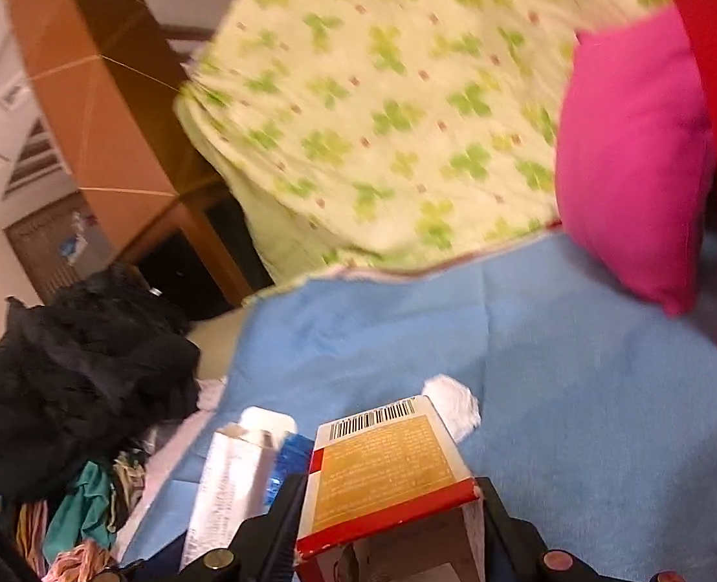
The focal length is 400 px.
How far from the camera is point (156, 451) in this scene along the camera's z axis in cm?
70.9

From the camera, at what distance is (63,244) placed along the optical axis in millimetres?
3701

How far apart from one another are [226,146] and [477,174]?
2.226 ft

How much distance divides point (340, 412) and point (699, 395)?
0.398 meters

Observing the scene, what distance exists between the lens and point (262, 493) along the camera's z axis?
18.8 centimetres

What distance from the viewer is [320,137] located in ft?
3.306

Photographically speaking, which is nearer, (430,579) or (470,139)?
(430,579)

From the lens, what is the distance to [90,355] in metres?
0.634

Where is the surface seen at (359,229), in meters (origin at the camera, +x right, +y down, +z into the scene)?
(0.001, -0.146, 0.927)

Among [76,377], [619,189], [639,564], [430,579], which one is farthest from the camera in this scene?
[76,377]

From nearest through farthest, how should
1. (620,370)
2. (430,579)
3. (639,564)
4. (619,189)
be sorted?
(430,579), (639,564), (620,370), (619,189)

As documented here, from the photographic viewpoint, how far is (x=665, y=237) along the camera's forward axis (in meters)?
0.317

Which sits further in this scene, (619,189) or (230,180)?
(230,180)

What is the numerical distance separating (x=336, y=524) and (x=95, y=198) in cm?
140.8

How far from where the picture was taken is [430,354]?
497mm

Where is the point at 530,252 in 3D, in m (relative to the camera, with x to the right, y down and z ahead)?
(0.289, -0.075, 0.634)

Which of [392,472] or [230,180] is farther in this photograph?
[230,180]

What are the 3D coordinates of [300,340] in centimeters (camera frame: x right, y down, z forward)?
(-10.6, 8.9, 72.2)

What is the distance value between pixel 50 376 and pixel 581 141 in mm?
1086

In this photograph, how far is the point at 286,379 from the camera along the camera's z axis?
0.648 m

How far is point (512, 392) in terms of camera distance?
35.1cm

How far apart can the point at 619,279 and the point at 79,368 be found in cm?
88.9

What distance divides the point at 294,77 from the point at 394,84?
0.906ft
